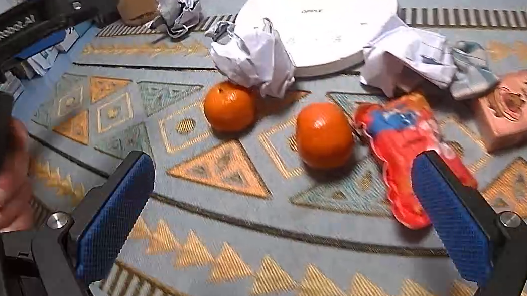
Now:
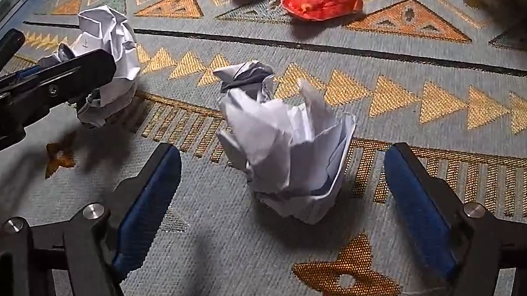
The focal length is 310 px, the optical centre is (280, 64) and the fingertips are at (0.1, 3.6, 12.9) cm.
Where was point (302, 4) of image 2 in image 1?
[415, 204]
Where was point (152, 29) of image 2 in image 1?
[202, 208]
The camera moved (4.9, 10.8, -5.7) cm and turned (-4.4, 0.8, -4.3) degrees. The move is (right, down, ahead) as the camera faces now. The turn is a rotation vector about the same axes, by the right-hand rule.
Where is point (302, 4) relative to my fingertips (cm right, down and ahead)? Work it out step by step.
Match in image 1: (415, 204)
Lens distortion: too large to triangulate
Estimated depth: about 20.2 cm
Right of the camera = (x - centre x) * depth / focal length = (302 - 280) * 20.2 / 310 = 1.4 cm
Down from the camera = (y - centre y) * depth / focal length = (4 - 64) * 20.2 / 310 = -3.9 cm
From the fingertips = (right, down, depth) - fingertips = (1.4, -3.9, 20.2) - (0.1, 3.6, 12.9) = (1.3, -7.5, 7.3) cm
Would the fingertips close on that exact spot? no
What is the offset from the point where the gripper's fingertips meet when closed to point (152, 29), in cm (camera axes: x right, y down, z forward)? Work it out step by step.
Match in image 1: (202, 208)
Lens distortion: too large to triangulate
Estimated depth: about 25.1 cm
Right of the camera: about -11.1 cm
Down from the camera: about -3.0 cm
From the fingertips = (right, down, depth) - fingertips = (-11.1, -3.0, 25.1) - (0.1, 3.6, 12.9) = (-11.2, -6.6, 12.2) cm
Would the fingertips close on that exact spot? no
